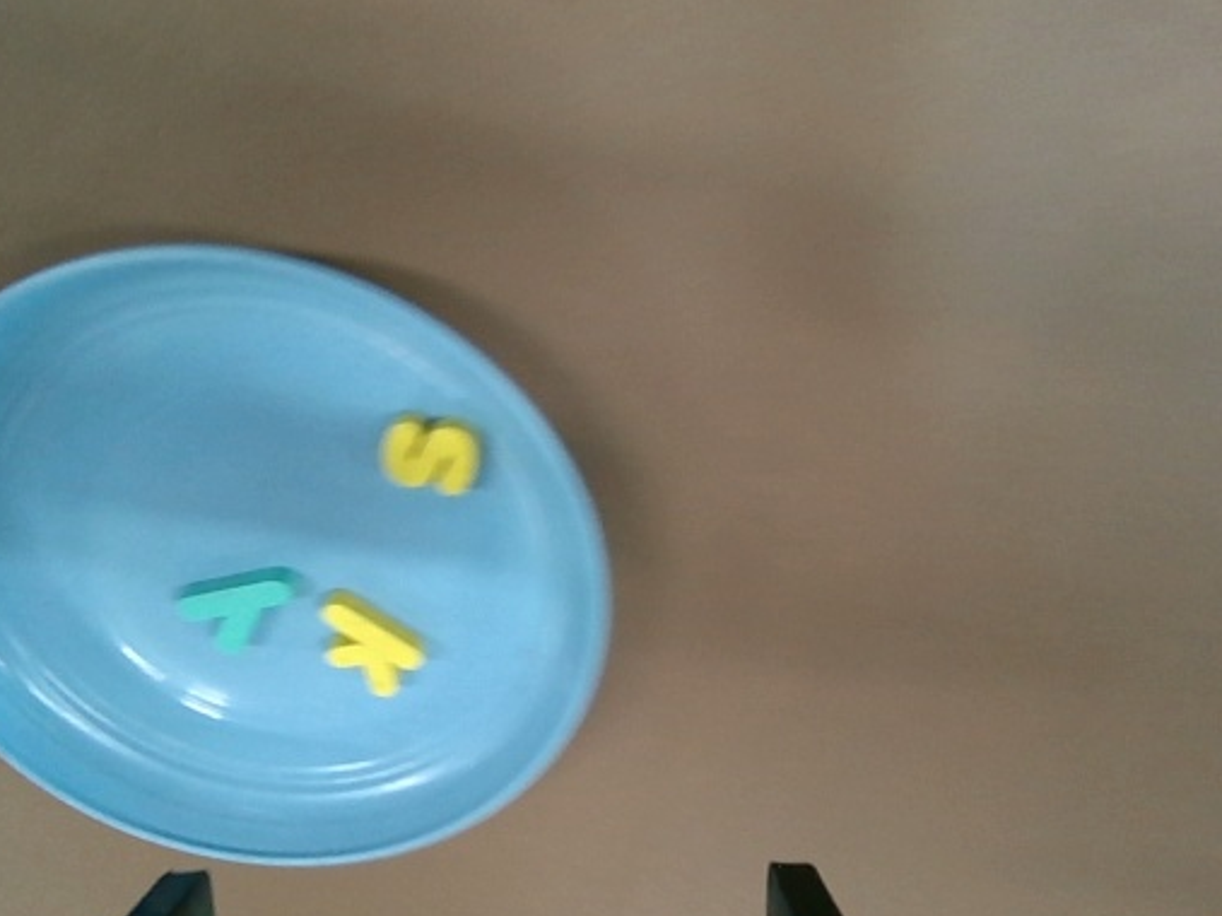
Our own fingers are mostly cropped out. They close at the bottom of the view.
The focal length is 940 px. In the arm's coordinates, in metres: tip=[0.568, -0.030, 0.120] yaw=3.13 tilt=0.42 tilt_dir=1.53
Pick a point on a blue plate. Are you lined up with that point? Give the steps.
Blue plate: pixel (244, 558)
Going straight down, the gripper lands at: (521, 546)
Error right in the image ≈ -0.082 m
Error up in the image ≈ -0.004 m
Image right, in the arm's axes = (cos(yaw), sin(yaw)) = (cos(3.13), sin(3.13)) = (-1.000, 0.012)
Image up, in the arm's axes = (-sin(yaw), cos(yaw)) = (-0.012, -1.000)
Move = error right · image right + error up · image up = -0.082 · (-1.000, 0.012) + (-0.004) · (-0.012, -1.000) = (0.082, 0.003) m
Target = tip + move = (0.568, -0.030) + (0.082, 0.003) = (0.650, -0.027) m
Length of the move = √(0.082² + 0.003²) = 0.082 m
Lined up (within 0.02 m)? 0.082 ≥ 0.02, so no
